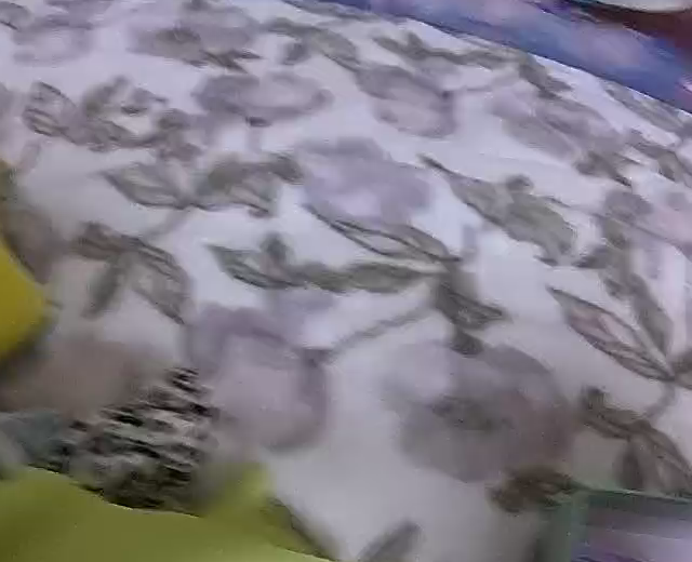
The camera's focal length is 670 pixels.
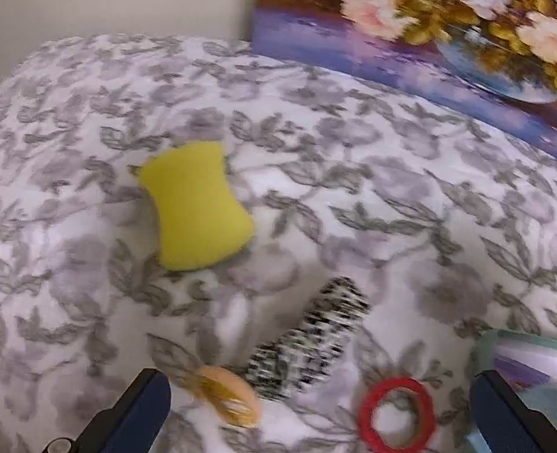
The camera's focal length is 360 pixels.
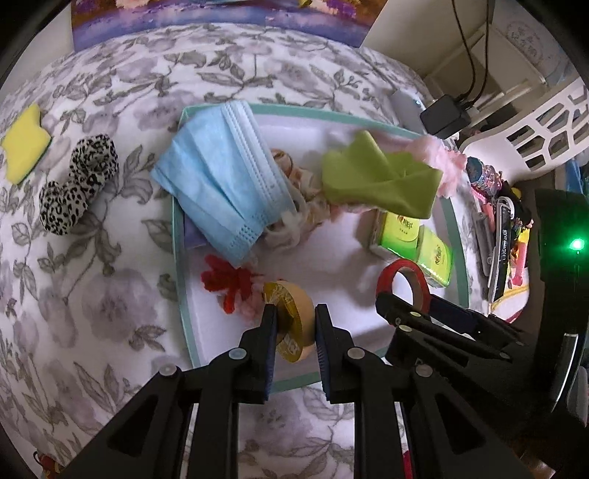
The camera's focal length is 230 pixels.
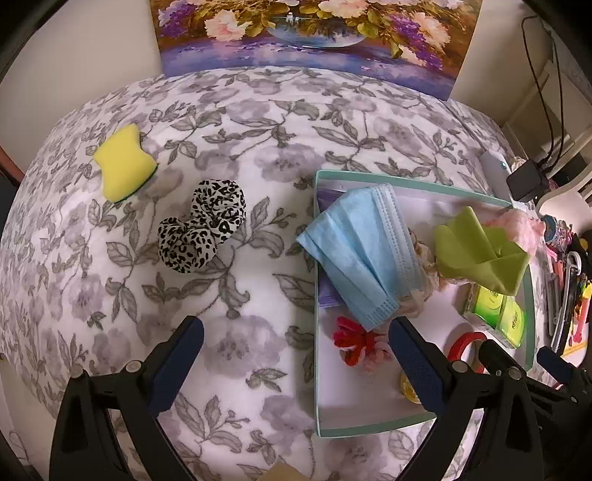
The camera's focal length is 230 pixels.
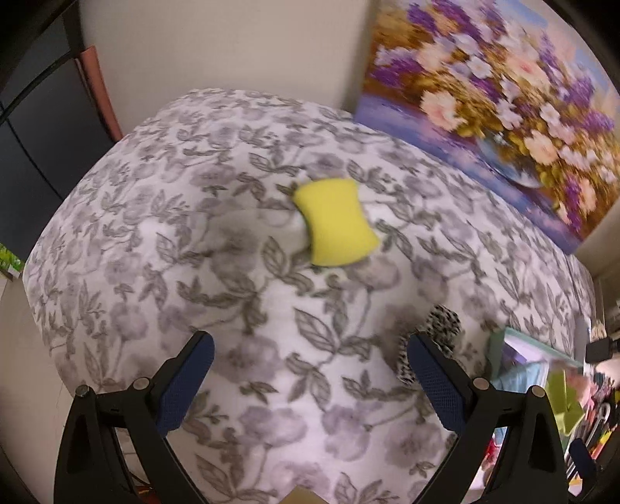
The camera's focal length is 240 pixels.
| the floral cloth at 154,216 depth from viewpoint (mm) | 289 |
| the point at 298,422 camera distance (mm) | 196 |
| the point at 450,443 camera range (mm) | 180 |
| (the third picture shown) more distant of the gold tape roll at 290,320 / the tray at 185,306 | tray |
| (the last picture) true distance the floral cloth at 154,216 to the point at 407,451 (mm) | 438 |
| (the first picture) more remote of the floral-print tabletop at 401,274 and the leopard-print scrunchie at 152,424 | floral-print tabletop |
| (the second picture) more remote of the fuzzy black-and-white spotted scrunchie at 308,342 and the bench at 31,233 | bench |
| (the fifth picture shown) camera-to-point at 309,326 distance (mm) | 239 |
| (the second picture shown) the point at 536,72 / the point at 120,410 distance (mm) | 476 |
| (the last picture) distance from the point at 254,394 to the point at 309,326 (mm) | 91 |
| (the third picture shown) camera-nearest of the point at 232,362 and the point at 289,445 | point at 232,362 |
